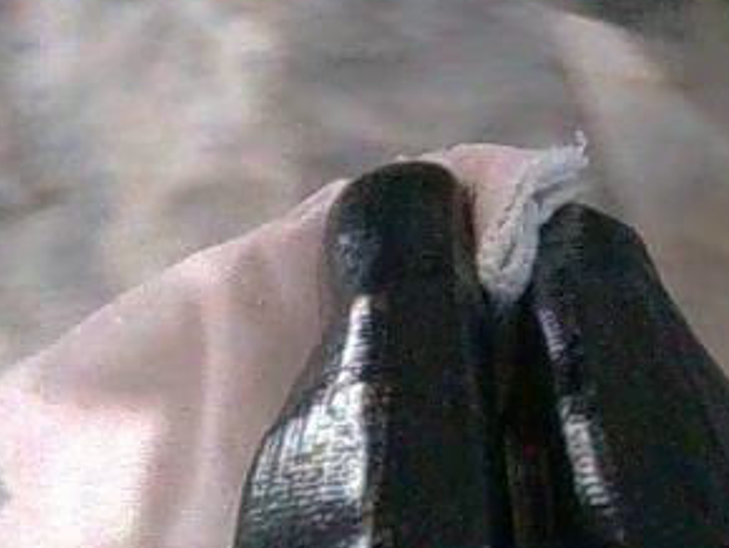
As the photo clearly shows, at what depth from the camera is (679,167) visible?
980mm

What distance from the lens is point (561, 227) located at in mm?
81

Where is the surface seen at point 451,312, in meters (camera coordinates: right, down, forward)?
(0.006, 0.003, 0.072)

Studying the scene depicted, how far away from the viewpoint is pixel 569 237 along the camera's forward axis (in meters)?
0.079

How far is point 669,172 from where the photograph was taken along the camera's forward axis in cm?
97.5

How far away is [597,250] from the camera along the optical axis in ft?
0.254

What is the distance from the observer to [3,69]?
98.3 cm

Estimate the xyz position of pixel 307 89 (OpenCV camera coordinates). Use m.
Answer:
(-0.055, -0.184, 0.998)

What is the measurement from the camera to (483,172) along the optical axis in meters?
0.087

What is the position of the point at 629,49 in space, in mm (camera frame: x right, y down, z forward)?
(288, -244, 1069)

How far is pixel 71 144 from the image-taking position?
0.942m

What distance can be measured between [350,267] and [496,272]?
0.012 metres

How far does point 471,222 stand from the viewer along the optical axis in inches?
3.28

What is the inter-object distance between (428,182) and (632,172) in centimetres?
92.7
